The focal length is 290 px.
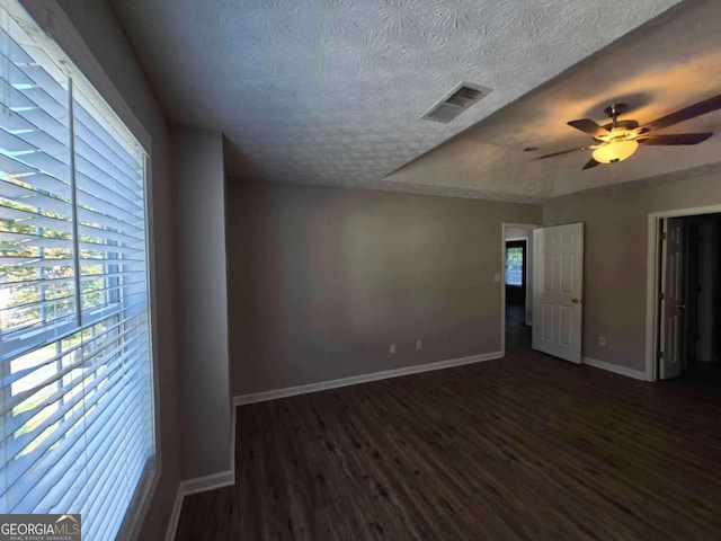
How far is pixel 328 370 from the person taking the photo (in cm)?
357

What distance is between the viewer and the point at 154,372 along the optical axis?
4.80 ft

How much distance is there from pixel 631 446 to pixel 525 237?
6288 millimetres

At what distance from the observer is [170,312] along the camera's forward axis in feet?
5.80

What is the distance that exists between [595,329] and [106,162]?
536 cm

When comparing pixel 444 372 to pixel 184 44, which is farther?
pixel 444 372

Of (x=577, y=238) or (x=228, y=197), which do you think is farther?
(x=577, y=238)

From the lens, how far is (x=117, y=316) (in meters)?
1.14

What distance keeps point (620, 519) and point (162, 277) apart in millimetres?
3014

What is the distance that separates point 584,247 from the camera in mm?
4203

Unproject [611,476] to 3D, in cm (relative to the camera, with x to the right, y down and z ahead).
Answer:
(178, 146, 207)

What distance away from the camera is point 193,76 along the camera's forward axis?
56.1 inches

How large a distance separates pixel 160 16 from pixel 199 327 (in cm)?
163

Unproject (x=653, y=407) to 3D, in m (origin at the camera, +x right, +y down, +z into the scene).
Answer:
(3.00, 1.40, 2.98)

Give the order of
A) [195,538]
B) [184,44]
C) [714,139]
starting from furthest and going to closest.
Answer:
[714,139] → [195,538] → [184,44]

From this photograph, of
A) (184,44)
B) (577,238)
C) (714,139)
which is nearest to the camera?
(184,44)

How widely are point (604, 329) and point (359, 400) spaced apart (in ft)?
11.5

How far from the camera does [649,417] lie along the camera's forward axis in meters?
2.79

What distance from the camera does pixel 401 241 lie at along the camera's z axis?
3.91m

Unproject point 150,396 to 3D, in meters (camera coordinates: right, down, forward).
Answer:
(-1.02, 0.61, 1.41)

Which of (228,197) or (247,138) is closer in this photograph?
(247,138)

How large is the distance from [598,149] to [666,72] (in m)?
0.52

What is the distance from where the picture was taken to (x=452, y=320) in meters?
4.24
